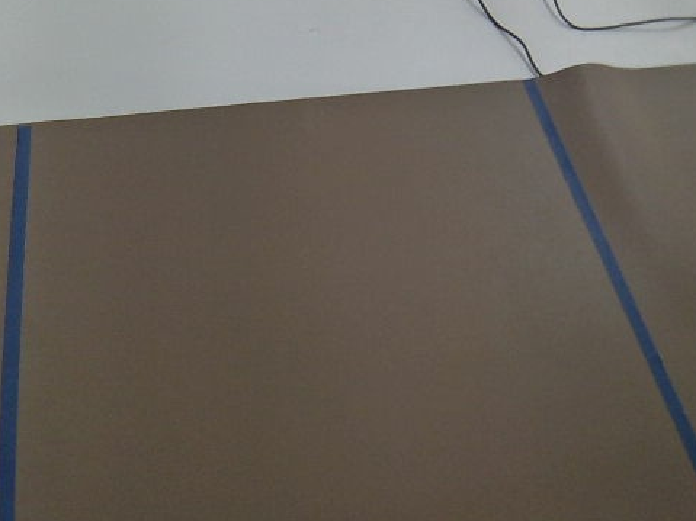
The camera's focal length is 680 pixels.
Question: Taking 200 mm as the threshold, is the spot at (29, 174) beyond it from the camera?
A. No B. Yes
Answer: B.

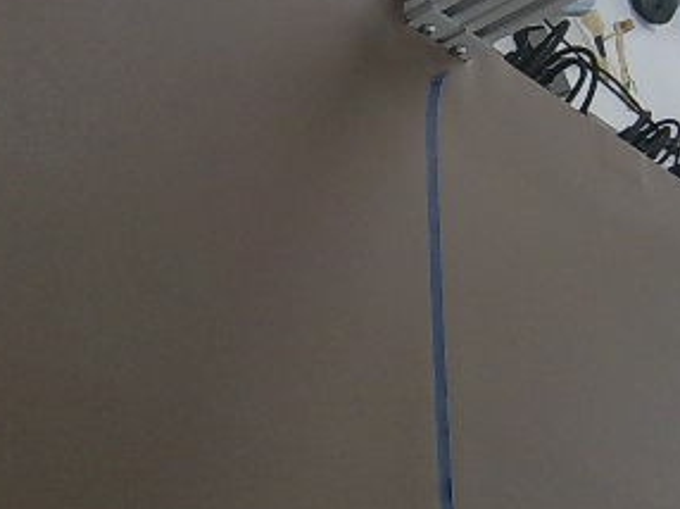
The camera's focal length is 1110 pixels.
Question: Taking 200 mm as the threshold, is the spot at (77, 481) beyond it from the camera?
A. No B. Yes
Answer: B.

